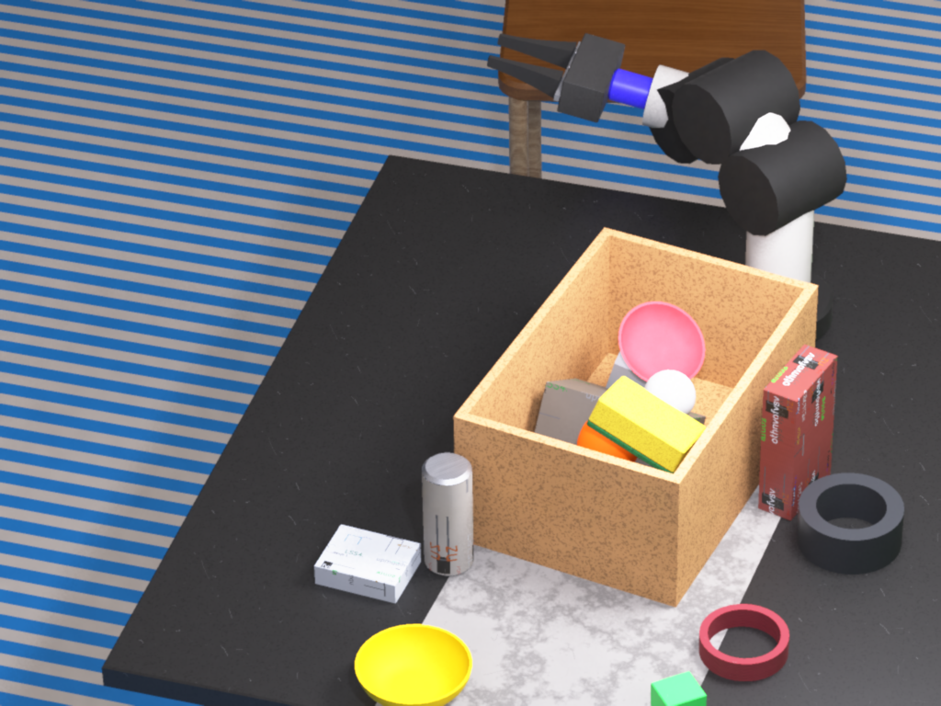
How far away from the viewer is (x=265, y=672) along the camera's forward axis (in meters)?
3.691

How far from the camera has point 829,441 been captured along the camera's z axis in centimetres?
389.3

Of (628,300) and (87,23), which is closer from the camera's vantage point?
(628,300)

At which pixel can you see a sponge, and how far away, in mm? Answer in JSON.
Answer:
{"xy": [645, 425], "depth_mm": 3731}

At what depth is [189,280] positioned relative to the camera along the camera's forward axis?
17.933 feet

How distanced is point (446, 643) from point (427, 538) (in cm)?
14.5

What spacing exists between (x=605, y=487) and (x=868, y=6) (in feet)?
8.279

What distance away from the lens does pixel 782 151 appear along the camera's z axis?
399.7cm

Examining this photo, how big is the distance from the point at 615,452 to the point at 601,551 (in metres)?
0.106

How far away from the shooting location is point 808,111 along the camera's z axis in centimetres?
581.0

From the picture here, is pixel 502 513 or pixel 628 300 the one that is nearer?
pixel 502 513

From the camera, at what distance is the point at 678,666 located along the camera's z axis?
368.7 centimetres

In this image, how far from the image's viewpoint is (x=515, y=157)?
513.0 centimetres

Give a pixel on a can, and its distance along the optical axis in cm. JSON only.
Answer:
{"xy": [447, 514], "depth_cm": 374.7}

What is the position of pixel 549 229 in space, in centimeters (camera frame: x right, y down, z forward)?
(9.5, -15.0, 431.1)

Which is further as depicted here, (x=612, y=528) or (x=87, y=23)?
(x=87, y=23)

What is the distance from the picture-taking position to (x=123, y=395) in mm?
5241

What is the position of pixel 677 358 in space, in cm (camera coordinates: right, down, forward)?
(23.0, 0.6, 394.5)

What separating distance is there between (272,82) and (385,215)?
1.607 metres
